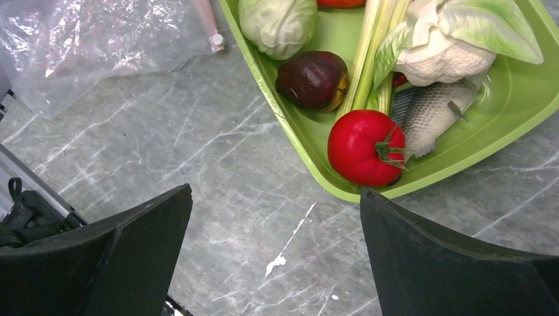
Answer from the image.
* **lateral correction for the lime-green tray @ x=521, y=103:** right
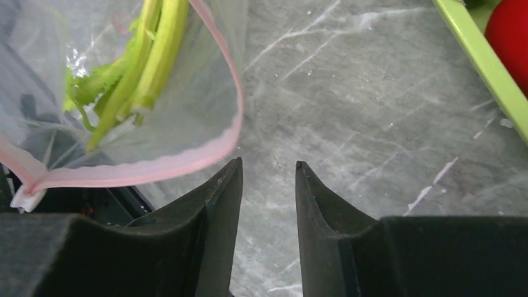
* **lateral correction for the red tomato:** right
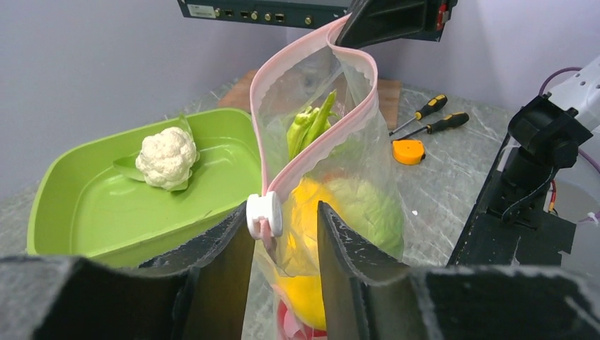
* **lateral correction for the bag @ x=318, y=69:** right
